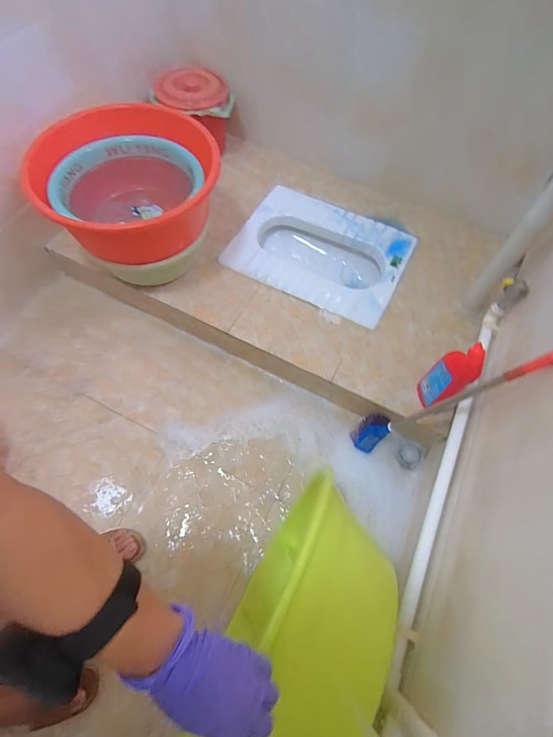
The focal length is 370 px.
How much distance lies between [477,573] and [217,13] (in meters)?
1.362

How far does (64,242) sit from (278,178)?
2.230ft

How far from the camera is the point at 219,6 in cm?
93.3

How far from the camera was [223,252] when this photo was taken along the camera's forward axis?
1.066 meters

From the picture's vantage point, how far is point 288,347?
0.944 meters

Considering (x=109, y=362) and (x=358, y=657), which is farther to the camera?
(x=109, y=362)

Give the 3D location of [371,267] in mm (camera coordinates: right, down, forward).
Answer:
(295, -314, 1143)

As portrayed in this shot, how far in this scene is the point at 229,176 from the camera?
1.188 metres

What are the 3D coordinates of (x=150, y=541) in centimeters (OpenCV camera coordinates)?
(-28.4, 38.9, 83.2)

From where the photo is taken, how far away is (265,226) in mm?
1161

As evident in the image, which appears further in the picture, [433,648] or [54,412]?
[54,412]

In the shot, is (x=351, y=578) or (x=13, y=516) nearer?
(x=13, y=516)

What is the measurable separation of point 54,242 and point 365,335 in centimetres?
87.7

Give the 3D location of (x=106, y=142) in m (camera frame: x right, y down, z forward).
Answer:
(-0.419, -0.556, 0.909)

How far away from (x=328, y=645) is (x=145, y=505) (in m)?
0.559

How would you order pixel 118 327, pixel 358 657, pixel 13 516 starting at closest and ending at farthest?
pixel 13 516, pixel 358 657, pixel 118 327

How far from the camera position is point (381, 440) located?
0.930 meters

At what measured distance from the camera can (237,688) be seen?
0.309 meters

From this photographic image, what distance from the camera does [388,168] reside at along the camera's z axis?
1.065 metres

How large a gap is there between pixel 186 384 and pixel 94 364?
0.842 feet

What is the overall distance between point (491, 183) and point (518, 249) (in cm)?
29.9

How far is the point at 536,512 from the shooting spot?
1.706ft

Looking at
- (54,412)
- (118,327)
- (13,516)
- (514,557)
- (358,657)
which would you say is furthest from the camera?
(118,327)
